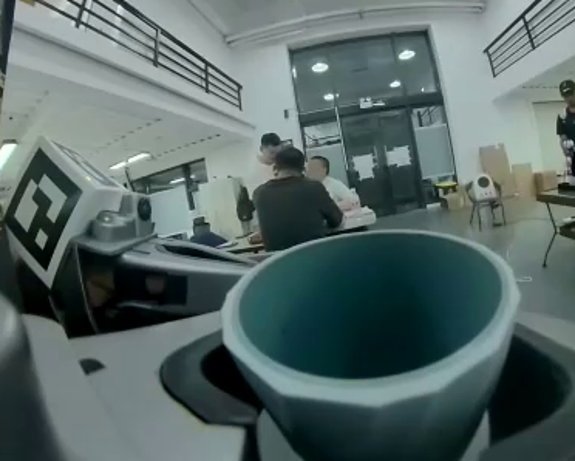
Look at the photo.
**Question:** quick q: pixel 266,191 under 2 m from the cam?
A: No
B: Yes
**Answer:** B

**Question:** Could you figure out which of the cup at pixel 368,324 and pixel 555,246 is farther away?
A: pixel 555,246
B: the cup at pixel 368,324
**Answer:** A

**Question:** How far back from the lens is pixel 435,183?
A: 7.79 m
B: 4.58 m
**Answer:** B

**Question:** What is the depth value of pixel 419,181?
A: 8.41 m
B: 4.70 m
**Answer:** B

**Question:** What's nearer the camera in this picture, pixel 510,104 or pixel 571,92?
A: pixel 571,92
B: pixel 510,104
**Answer:** A

